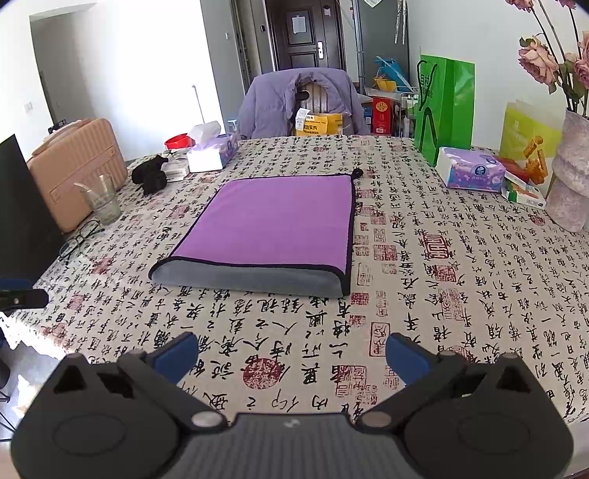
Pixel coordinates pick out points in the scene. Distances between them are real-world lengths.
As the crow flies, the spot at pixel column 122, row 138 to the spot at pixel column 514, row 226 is 4.10 m.
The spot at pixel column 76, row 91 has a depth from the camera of 2.73 m.
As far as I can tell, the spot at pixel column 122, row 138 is 3.19 m from the camera.
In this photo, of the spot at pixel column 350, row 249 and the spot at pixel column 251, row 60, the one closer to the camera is the spot at pixel column 350, row 249.
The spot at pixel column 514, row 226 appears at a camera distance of 0.43 m.
